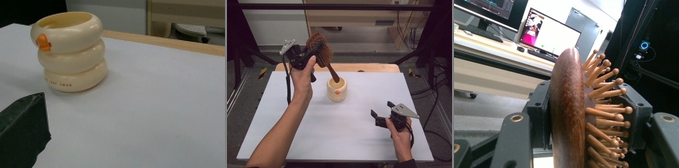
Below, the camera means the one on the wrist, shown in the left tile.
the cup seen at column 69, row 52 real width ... 10 centimeters
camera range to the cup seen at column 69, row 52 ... 26 centimeters
